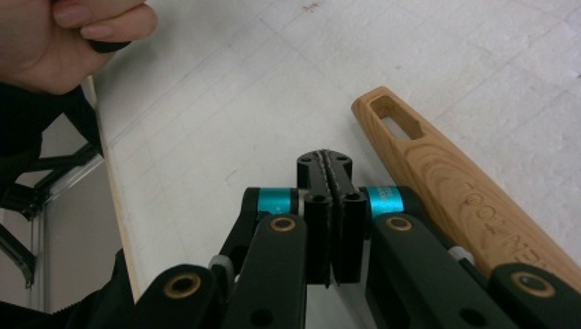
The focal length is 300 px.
**depth from camera for pixel [570, 200]
Measure in mm.**
83 mm

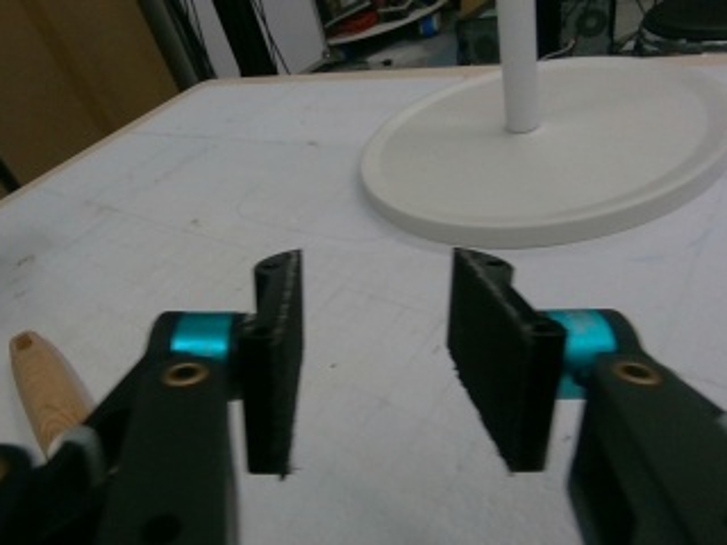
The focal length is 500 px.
**depth from camera for pixel [182, 23]
Measure in mm.**
1311 mm

